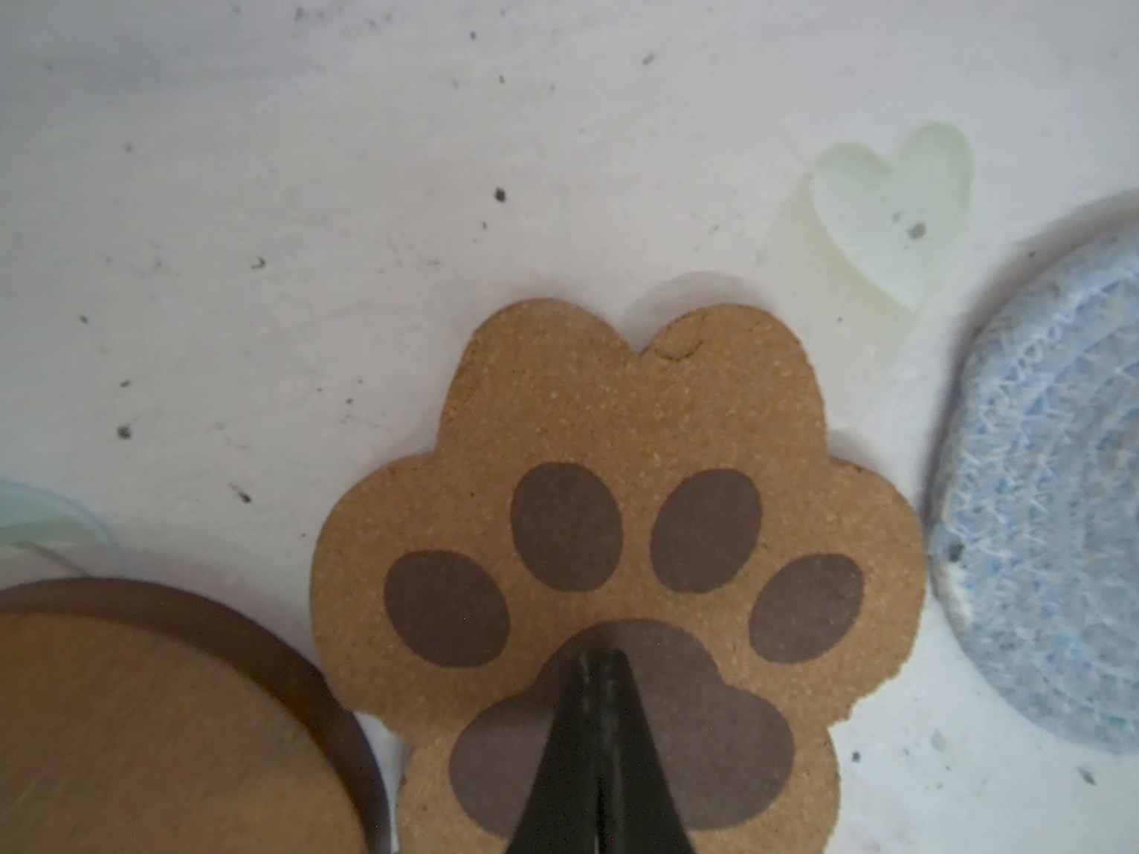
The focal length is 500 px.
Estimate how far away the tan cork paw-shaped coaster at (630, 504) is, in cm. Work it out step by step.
Physical span ≈ 11.8 cm
Edges: (312, 581), (924, 581)
Apparent span = 924 − 312 = 612 px
Distance from the camera = focal length × physical span ÷ apparent span = 500 × 11.8 ÷ 612 = 9.6 cm
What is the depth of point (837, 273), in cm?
9.8
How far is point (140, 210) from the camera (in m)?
0.088
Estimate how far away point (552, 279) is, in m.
0.094
